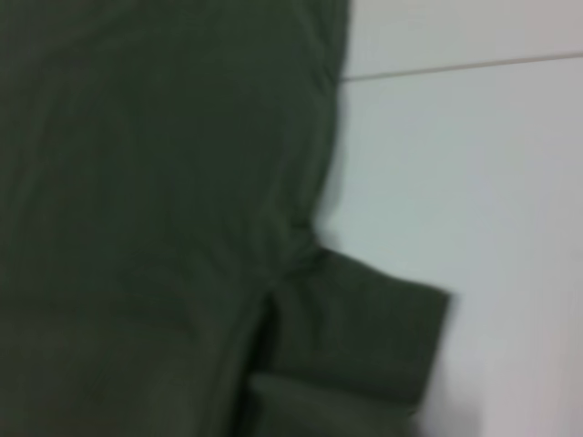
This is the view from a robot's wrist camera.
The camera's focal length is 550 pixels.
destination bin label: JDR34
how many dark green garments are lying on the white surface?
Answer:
there's just one.
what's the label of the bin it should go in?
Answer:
it should go in the bin labelled JDR34.
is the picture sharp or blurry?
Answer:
it's pretty blurry, with soft edges all over.
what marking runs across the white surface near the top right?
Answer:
a thin straight line
How far does the spot near [364, 332] lie from the point of view of this shot (cm)?
Answer:
30.9
How far back from the lens is point [499, 166] (cm)?
Answer:
33.4
